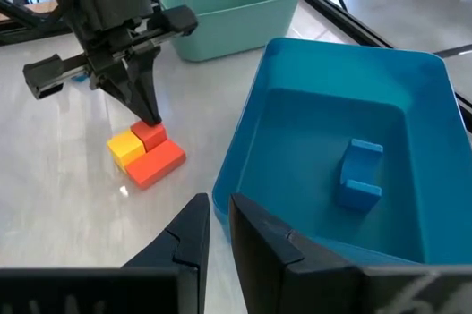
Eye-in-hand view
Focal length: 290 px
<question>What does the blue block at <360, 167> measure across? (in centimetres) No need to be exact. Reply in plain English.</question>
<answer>For the blue block at <360, 167>, the width is 3cm.</answer>
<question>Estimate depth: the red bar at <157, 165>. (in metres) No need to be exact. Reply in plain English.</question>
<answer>The depth of the red bar at <157, 165> is 0.30m.</answer>
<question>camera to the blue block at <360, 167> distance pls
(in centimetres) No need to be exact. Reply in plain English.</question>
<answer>The range from the camera to the blue block at <360, 167> is 28cm.</answer>
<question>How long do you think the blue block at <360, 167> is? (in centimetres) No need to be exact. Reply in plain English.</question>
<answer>The longest side of the blue block at <360, 167> is approximately 7cm.</answer>
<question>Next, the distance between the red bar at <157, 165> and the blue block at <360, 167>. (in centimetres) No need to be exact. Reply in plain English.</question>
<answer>The red bar at <157, 165> and the blue block at <360, 167> sit about 20cm from each other.</answer>
